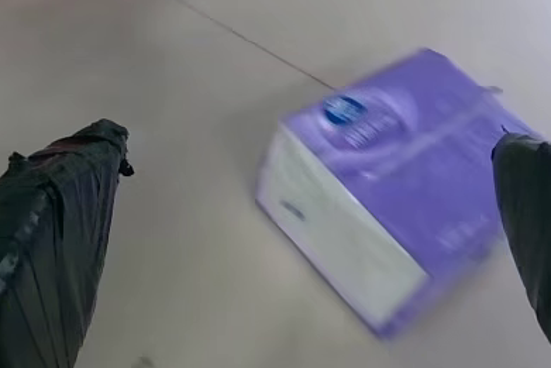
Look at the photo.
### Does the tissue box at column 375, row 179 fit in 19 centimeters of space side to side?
yes

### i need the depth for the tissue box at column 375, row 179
21.3 centimeters

